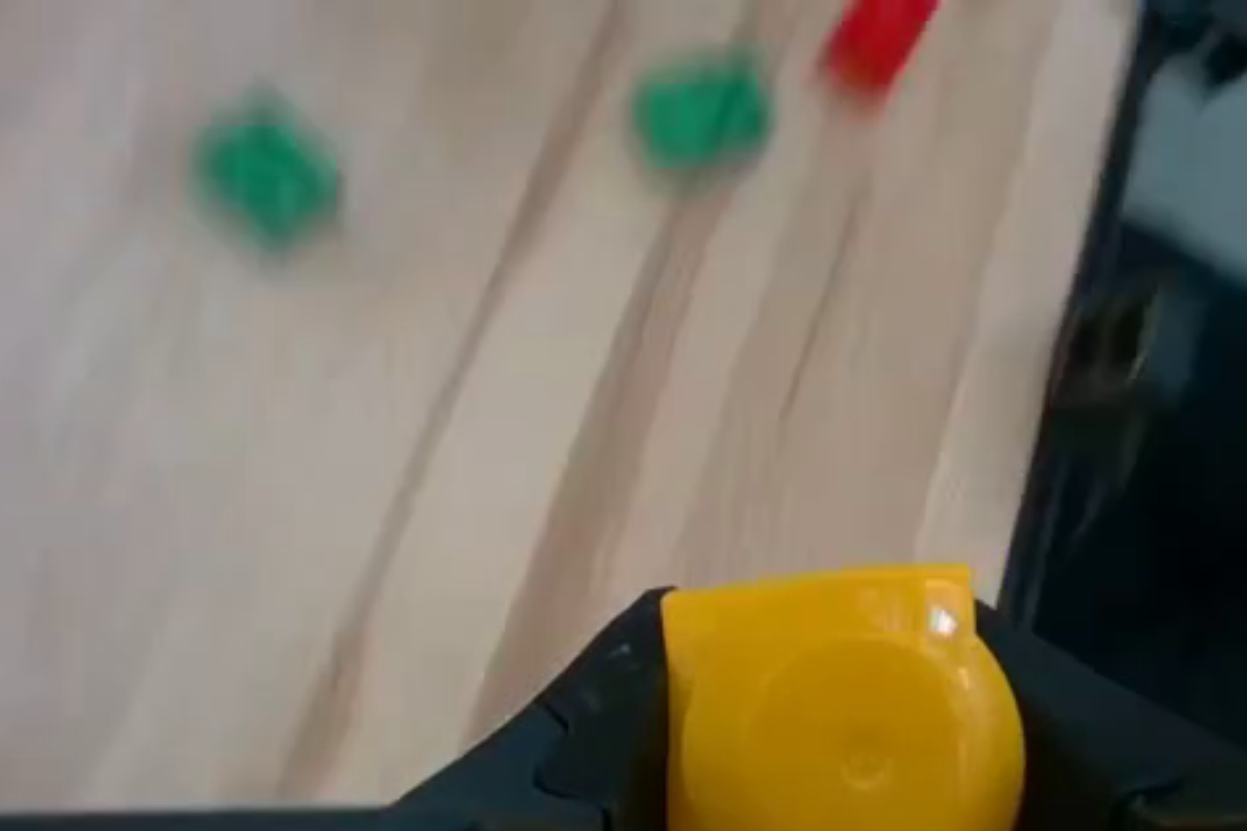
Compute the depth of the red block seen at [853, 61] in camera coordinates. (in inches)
14.3
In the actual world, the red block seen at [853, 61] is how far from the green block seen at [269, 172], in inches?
9.3
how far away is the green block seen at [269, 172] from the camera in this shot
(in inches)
10.6
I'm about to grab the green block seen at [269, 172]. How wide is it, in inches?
1.8
